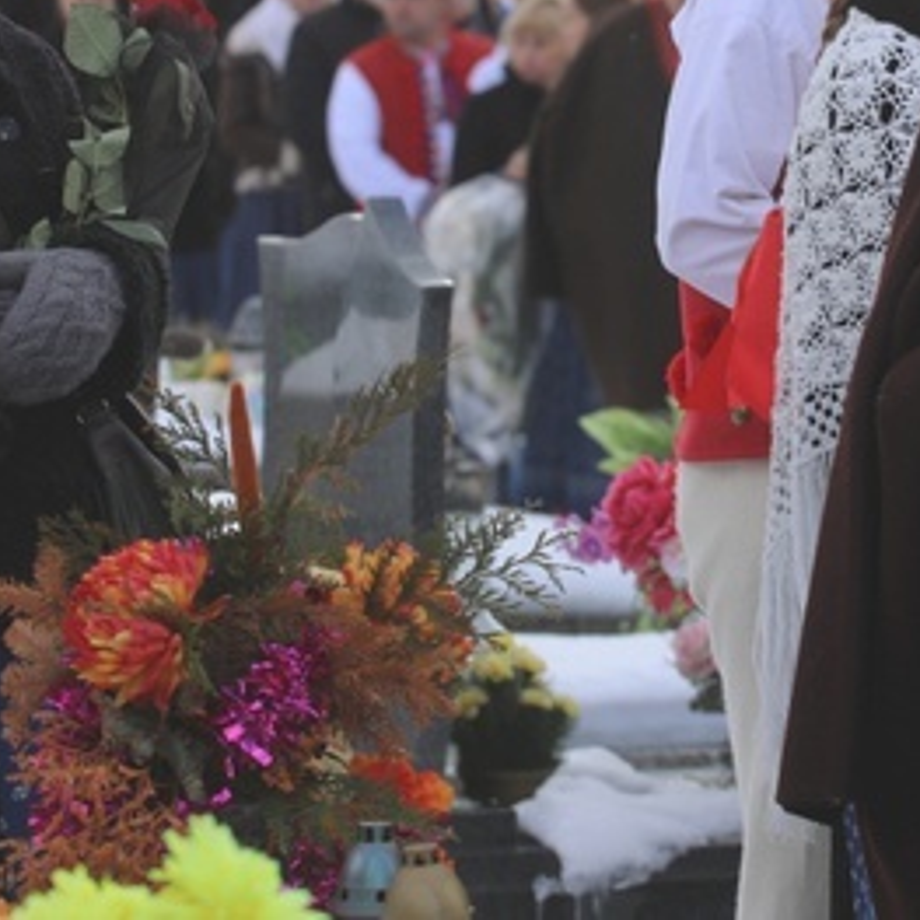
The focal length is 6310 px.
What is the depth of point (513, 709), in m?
12.44
